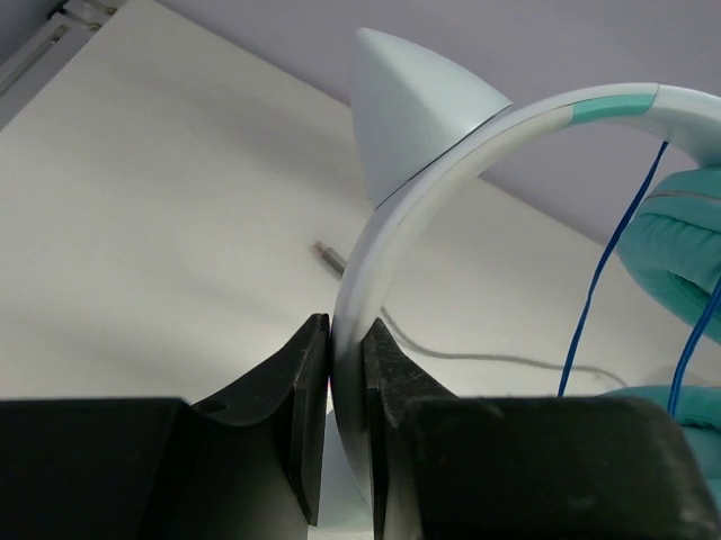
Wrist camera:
Guess how far the spot at x=222, y=300 is from the lens. Answer in a sentence.
The spot at x=222, y=300 appears at a camera distance of 383 millimeters.

Looking at this photo, what's the depth of the spot at x=527, y=96? Answer in a sentence.
The distance between the camera and the spot at x=527, y=96 comes out to 447 millimeters.

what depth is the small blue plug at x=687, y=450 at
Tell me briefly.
There isn't a small blue plug in this view.

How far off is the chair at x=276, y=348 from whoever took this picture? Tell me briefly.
I can't see the chair here.

